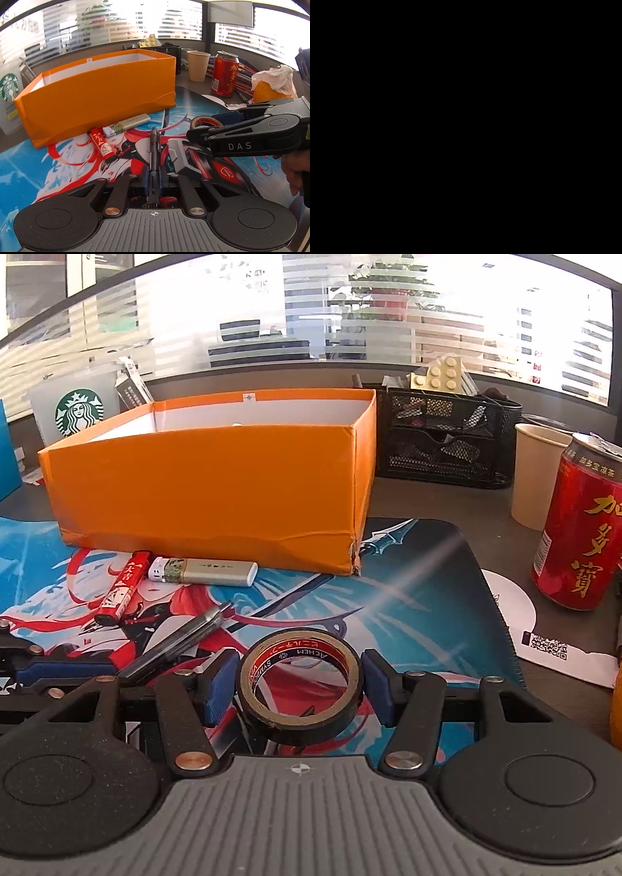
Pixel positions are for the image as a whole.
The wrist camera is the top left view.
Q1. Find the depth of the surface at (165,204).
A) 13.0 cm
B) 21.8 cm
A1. A

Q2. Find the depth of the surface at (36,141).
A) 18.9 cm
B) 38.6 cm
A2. A

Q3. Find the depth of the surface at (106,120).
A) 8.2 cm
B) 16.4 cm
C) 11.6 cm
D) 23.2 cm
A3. D

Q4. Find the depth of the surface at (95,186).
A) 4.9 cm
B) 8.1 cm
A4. B

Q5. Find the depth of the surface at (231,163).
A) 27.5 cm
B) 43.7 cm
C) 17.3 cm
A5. C

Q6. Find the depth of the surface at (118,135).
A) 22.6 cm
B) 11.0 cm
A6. A

